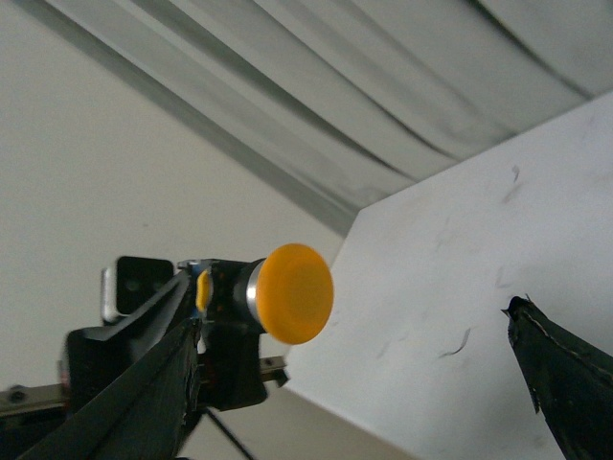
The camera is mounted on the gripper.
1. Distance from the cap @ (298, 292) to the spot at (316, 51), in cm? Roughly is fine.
55 cm.
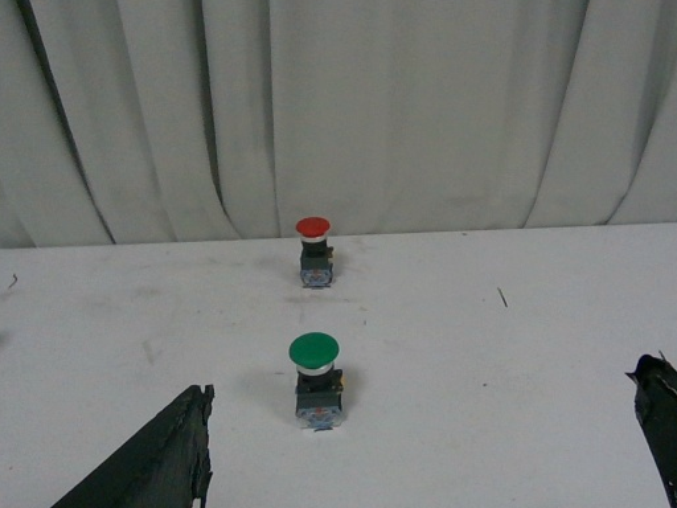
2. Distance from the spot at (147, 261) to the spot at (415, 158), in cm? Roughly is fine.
37 cm.
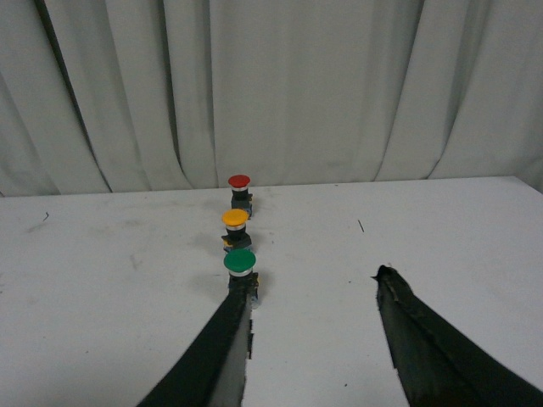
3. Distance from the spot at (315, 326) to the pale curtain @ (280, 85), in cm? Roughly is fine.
40 cm.
